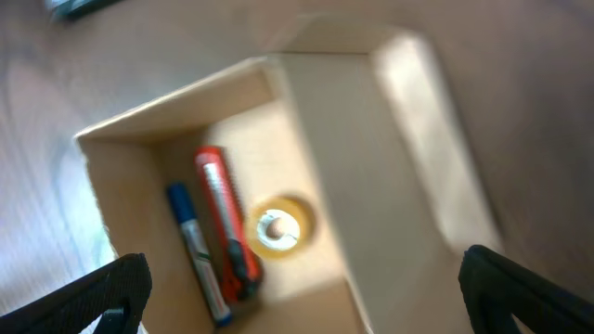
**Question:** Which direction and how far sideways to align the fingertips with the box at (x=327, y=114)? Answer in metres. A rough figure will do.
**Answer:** The side offset from the fingertips to the box at (x=327, y=114) works out to 0.02 metres right.

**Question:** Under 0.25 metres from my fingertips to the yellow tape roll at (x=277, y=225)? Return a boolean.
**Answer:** true

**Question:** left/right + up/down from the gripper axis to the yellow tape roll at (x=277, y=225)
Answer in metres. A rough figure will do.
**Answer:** To center the yellow tape roll at (x=277, y=225) on the tool axis, the gripper moves 0.02 metres left and 0.10 metres down.

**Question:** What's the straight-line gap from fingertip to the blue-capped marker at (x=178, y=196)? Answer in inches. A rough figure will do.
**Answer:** The blue-capped marker at (x=178, y=196) sits 9 inches from the gripper's fingertips.

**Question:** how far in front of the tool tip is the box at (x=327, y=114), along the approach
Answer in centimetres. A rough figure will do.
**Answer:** Depth-wise, along the approach, the box at (x=327, y=114) lies in front of the fingers by 15 centimetres.

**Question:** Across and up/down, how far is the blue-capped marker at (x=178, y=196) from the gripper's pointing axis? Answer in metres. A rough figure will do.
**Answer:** The in-plane displacement from the gripper axis to the blue-capped marker at (x=178, y=196) amounts to 0.11 metres left and 0.07 metres down.

